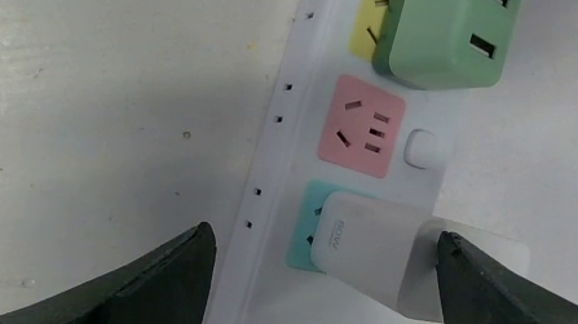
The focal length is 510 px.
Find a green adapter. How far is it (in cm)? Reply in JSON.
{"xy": [444, 39], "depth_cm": 16.3}
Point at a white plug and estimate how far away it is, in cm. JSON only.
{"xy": [375, 245], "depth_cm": 16.0}
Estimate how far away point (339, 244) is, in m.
0.18
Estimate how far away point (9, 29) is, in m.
0.16
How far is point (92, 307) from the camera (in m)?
0.09
